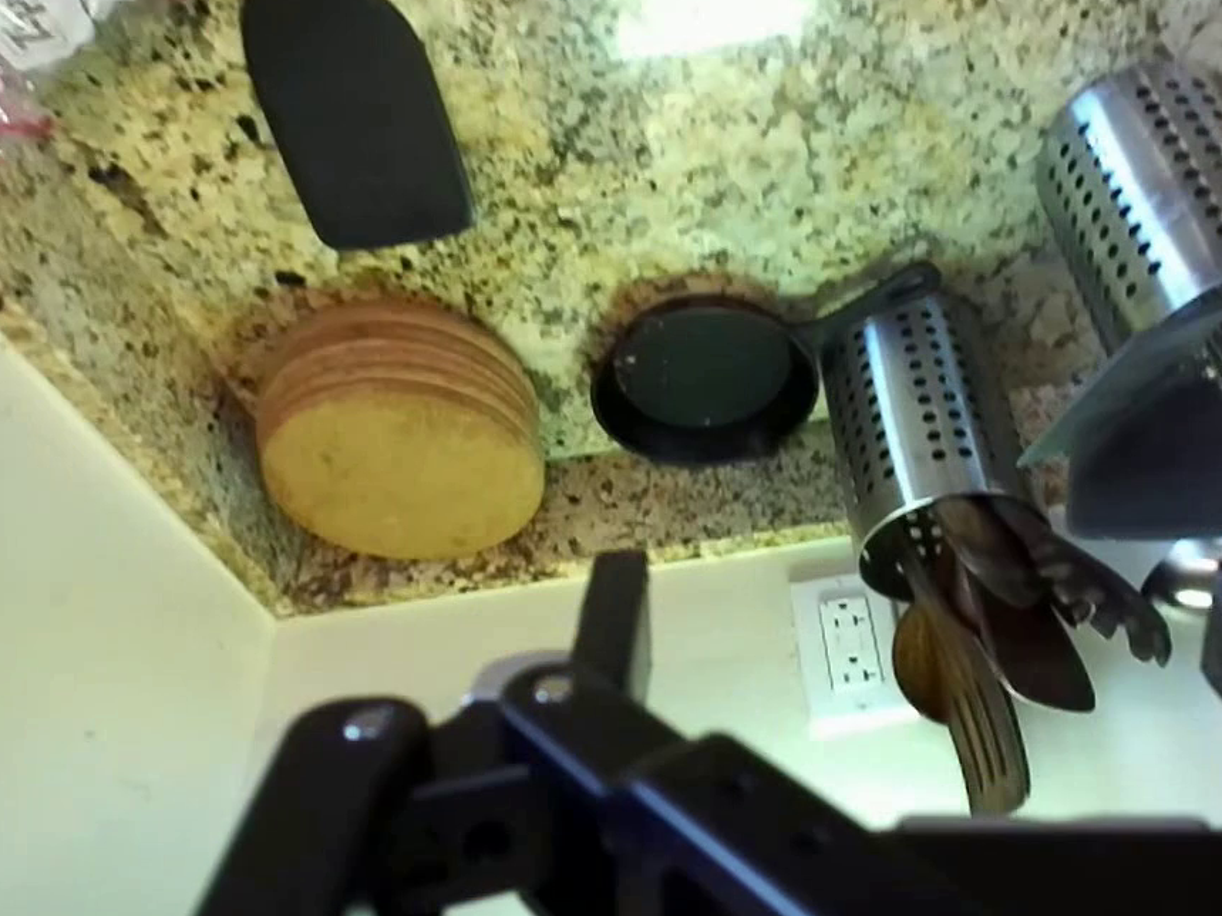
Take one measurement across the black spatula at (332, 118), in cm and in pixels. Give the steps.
True size ≈ 9.7 cm
Edge pixels: (273, 139), (436, 82)
Apparent size = √((436 − 273)² + (139 − 82)²) = 173 px
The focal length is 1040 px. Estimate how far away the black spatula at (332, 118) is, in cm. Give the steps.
Depth = focal length × true size ÷ apparent size = 1040 × 9.7 ÷ 173 = 58.3 cm
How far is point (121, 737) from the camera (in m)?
0.60
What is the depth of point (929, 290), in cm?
68.1
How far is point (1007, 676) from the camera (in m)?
0.52
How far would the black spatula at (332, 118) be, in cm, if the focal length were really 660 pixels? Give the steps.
Depth = focal length × true size ÷ apparent size = 660 × 9.7 ÷ 173 = 37.0 cm
